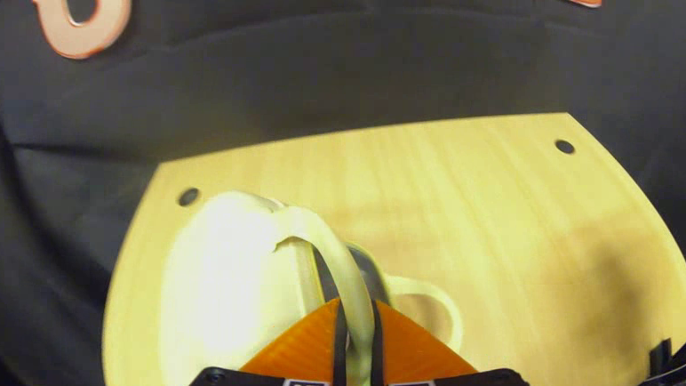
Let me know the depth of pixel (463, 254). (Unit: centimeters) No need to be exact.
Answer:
approx. 41 centimeters
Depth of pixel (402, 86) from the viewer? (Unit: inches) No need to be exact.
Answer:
approx. 19 inches
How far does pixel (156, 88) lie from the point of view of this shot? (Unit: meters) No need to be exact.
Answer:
approx. 0.40 meters
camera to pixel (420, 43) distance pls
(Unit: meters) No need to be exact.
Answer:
approx. 0.40 meters
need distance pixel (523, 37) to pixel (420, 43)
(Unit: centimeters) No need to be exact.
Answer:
approx. 22 centimeters
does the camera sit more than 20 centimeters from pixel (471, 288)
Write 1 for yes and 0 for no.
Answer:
1
